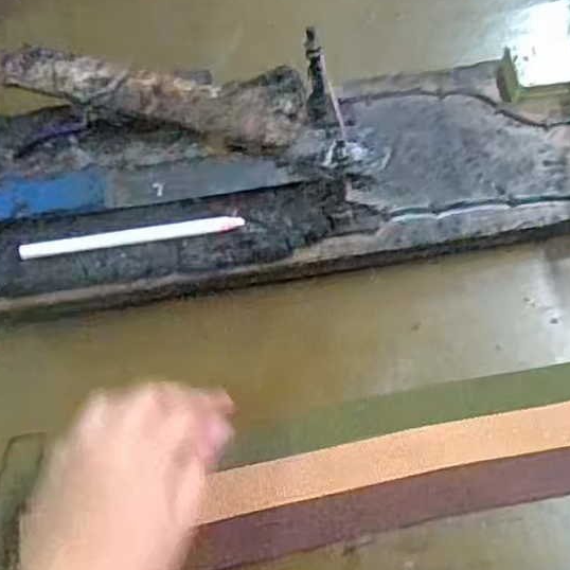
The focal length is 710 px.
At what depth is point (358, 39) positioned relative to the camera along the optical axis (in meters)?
0.60

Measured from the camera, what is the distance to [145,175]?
452 mm

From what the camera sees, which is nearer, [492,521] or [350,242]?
[492,521]

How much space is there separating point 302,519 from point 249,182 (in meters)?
0.20

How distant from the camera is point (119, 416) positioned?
1.178 feet

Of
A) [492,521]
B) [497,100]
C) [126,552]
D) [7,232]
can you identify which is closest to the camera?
[126,552]

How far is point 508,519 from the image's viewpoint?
390 millimetres

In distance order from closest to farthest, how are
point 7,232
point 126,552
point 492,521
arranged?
point 126,552, point 492,521, point 7,232

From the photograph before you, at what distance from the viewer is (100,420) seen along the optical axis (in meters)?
0.36

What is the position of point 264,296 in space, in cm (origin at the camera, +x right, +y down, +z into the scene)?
(-1.2, 0.7, 45.0)

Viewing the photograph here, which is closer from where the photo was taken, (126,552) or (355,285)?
(126,552)

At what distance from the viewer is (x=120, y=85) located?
475 millimetres

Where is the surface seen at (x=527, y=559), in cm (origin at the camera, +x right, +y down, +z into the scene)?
(13.3, 15.1, 37.9)

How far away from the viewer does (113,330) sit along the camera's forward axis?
0.45m

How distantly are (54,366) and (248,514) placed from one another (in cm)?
14.8

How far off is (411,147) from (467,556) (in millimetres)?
266

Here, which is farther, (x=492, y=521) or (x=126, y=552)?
(x=492, y=521)

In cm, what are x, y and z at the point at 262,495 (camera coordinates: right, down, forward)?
(-1.2, 12.1, 41.2)

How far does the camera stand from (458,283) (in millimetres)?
456

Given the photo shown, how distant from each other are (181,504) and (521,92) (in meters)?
0.35

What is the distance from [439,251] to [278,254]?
0.341ft

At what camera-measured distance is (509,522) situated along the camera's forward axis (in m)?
0.39

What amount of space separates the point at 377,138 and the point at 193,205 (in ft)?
0.45
